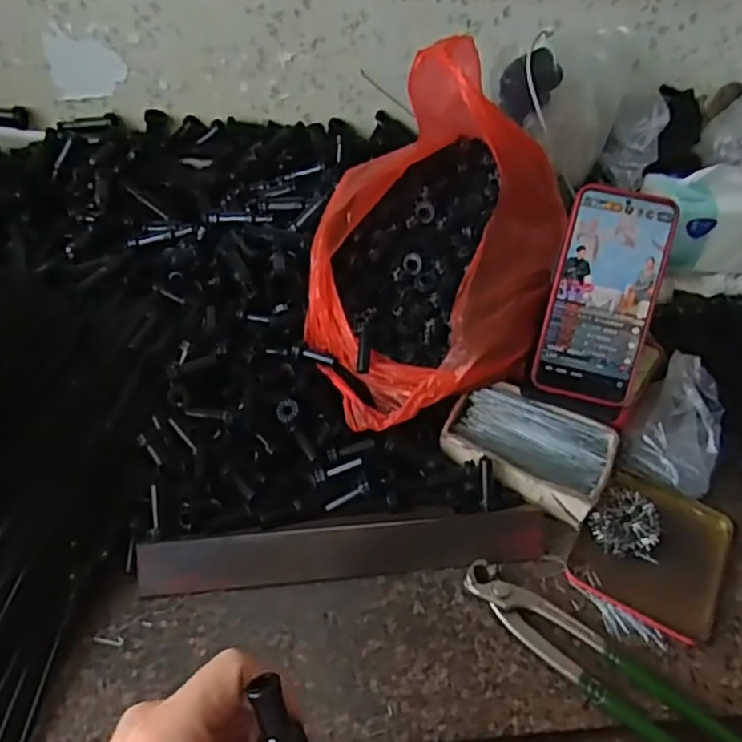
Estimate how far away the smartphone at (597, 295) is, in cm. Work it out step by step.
Edge pixels: (631, 191), (576, 398)
Physical size across the view ~ 16.8 cm
Size in the image = sqrt((631 - 576)**2 + (398 - 191)**2) = 214 px
Focal length ~ 640 px
Distance = focal length * physical size / size in the image = 640 * 16.8 / 214 = 50.2 cm
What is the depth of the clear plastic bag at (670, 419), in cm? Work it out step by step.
Edge pixels: (698, 356), (646, 479)
Physical size across the view ~ 11.1 cm
Size in the image = sqrt((698 - 646)**2 + (479 - 356)**2) = 134 px
Distance = focal length * physical size / size in the image = 640 * 11.1 / 134 = 53.0 cm
